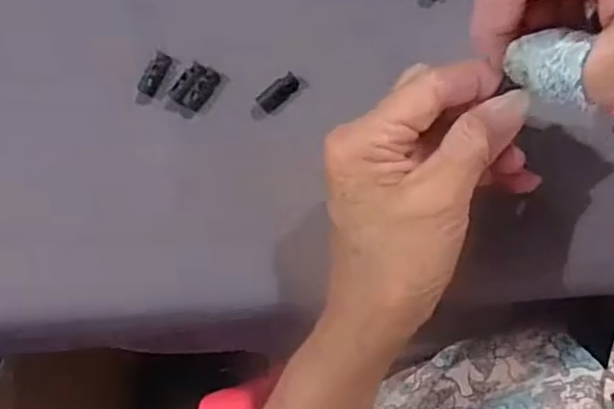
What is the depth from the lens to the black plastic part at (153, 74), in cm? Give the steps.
Opposite edges: (165, 53), (143, 95)
Real span parallel to the image plane ≈ 2.6 cm
Apparent span = √((165 − 143)² + (95 − 53)²) = 47 px
Focal length ≈ 620 px
Depth = focal length × real span ÷ apparent span = 620 × 2.6 ÷ 47 = 34.3 cm
